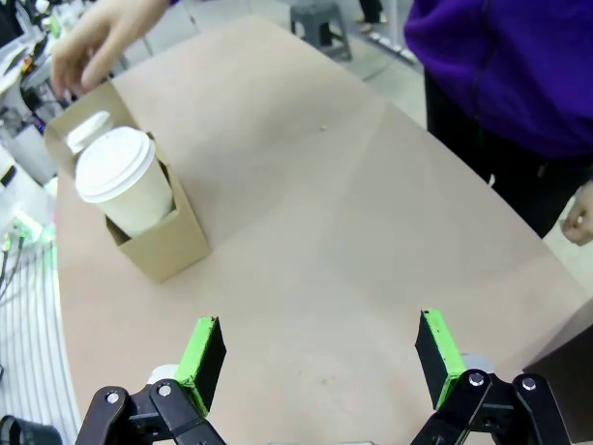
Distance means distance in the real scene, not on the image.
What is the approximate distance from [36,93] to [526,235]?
7.968 feet

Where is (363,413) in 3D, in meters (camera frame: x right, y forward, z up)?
(0.063, 0.297, -0.180)

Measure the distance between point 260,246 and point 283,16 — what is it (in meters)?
3.087

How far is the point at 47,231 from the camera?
71.4 cm

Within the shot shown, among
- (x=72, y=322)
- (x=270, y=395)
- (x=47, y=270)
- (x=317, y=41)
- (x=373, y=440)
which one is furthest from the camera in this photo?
(x=317, y=41)

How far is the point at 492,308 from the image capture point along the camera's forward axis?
1.077ft

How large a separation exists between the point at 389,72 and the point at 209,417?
222.8 centimetres

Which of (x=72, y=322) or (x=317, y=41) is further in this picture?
(x=317, y=41)

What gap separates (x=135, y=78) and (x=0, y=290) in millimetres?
646

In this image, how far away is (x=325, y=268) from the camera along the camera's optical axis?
0.393 m

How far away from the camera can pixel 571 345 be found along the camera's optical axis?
0.200m

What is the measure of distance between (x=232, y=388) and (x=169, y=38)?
11.853ft

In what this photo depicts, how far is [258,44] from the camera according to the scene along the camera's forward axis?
0.739 metres

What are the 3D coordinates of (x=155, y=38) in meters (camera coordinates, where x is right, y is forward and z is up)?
(-1.485, 3.172, 1.948)

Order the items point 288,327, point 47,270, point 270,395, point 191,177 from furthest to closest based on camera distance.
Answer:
point 47,270 → point 191,177 → point 288,327 → point 270,395

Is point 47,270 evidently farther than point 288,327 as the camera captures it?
Yes

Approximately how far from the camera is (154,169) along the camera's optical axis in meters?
0.346

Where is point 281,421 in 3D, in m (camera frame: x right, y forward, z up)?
(-0.015, 0.306, -0.192)

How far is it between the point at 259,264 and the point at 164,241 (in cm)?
11.3

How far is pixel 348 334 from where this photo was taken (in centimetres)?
34.6

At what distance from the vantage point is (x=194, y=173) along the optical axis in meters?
0.521

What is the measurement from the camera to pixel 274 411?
31.2 centimetres

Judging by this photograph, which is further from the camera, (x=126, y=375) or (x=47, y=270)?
(x=47, y=270)
